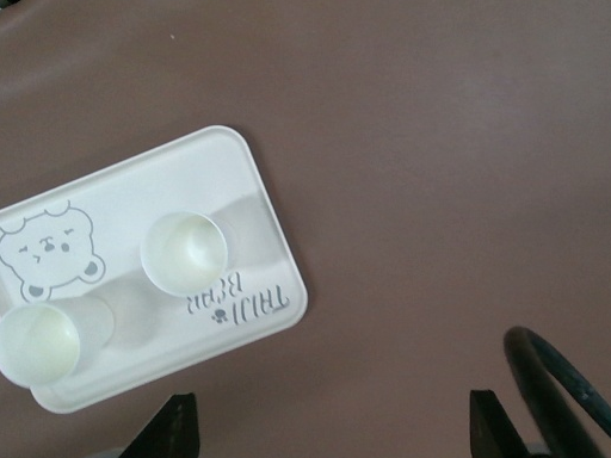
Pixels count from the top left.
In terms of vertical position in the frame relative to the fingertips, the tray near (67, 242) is further up.
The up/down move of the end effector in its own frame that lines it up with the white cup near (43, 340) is 6.5cm down.
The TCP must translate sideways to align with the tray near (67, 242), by 29.4cm to the left.
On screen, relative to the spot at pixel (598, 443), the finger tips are higher.
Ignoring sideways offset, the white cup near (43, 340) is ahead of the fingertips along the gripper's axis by 23.4cm.
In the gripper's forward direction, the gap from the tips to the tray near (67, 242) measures 31.9cm.
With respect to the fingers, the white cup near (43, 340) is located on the left.
